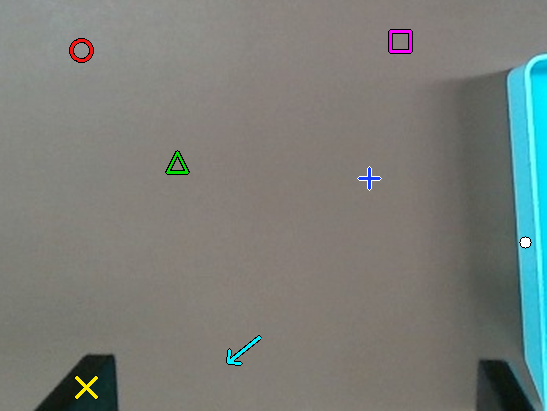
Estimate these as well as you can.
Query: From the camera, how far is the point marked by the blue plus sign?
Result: 23.2 inches
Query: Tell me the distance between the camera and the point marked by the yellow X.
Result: 5.6 inches
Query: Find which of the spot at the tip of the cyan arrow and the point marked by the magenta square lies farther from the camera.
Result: The spot at the tip of the cyan arrow
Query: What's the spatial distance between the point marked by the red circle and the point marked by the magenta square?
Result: 12.0 inches
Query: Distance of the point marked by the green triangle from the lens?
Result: 24.0 inches
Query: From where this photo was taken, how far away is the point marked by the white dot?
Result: 21.2 inches
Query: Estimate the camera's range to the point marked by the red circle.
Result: 23.6 inches
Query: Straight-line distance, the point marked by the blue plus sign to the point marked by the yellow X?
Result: 18.6 inches
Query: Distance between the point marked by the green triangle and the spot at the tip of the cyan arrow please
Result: 8.3 inches
